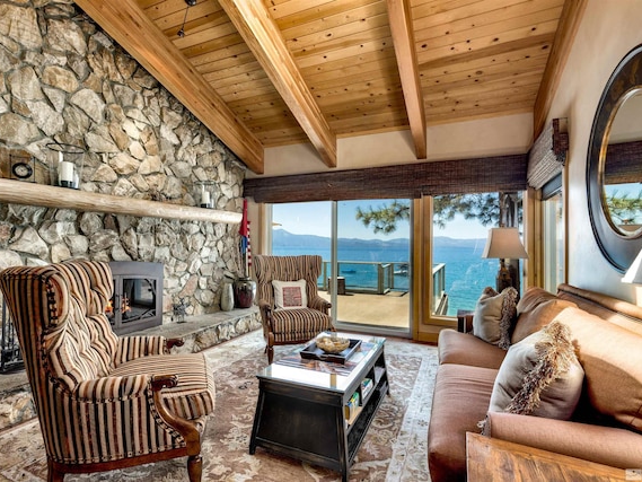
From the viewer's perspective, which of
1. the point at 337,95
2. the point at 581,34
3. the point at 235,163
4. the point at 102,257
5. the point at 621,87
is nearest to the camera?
the point at 621,87

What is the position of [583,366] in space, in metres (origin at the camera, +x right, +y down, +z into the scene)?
(0.95, 0.45, 1.28)

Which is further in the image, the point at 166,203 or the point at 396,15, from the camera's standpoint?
the point at 166,203

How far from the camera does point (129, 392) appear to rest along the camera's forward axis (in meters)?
1.53

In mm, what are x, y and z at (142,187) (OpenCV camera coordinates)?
(-2010, -596, 3834)

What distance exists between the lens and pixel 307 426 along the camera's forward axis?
1.90 metres

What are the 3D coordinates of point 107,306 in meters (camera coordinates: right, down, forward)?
(-1.34, 0.41, 2.14)

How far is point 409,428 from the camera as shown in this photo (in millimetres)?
2307

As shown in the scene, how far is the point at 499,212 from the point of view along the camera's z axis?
423 centimetres

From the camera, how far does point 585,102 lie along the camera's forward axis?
97.9 inches

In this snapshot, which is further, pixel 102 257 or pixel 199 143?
pixel 199 143

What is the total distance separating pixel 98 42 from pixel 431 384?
4.52 metres

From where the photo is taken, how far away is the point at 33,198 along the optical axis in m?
2.62

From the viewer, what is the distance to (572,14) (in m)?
2.70

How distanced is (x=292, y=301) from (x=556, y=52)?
3445 mm

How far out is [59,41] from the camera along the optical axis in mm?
3041

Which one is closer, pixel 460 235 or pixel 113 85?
pixel 113 85

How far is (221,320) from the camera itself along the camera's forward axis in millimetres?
4275

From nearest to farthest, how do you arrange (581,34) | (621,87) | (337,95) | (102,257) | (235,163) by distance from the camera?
(621,87) → (581,34) → (102,257) → (337,95) → (235,163)

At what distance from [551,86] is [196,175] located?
4044 mm

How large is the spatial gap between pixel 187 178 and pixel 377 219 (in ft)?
8.49

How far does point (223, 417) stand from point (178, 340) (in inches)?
24.9

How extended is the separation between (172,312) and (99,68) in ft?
8.91
